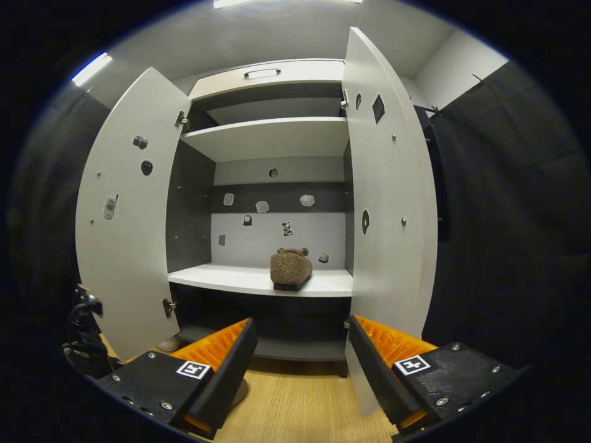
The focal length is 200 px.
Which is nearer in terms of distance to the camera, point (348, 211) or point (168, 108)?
point (168, 108)

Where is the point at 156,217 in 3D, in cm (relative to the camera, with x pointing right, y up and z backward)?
(-33.7, 1.3, -39.5)

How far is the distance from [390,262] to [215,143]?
568mm

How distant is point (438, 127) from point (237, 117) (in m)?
1.043

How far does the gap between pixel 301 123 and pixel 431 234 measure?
1.384 feet

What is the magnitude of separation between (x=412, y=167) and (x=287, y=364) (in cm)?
63.4

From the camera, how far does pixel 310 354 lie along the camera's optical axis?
14.51 inches

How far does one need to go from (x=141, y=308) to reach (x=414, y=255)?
0.518m

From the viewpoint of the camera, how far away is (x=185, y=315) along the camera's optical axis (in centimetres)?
47.3

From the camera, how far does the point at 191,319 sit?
492 millimetres

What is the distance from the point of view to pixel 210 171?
64.4cm

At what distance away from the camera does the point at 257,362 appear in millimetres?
448

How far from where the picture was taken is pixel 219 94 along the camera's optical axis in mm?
445

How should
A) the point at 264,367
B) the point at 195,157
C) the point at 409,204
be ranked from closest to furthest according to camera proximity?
1. the point at 409,204
2. the point at 264,367
3. the point at 195,157

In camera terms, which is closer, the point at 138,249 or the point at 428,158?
the point at 428,158

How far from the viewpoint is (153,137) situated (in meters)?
0.339

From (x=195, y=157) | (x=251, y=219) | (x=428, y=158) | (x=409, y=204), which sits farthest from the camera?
(x=251, y=219)

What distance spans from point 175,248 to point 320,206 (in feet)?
1.556

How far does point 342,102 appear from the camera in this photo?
0.396 meters

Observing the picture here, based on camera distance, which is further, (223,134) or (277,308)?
(277,308)

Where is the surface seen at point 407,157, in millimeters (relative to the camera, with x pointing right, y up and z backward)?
(99, 65, -146)

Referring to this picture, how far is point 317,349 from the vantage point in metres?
0.391

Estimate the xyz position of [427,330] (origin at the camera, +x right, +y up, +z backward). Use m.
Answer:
(0.638, -0.591, -0.652)
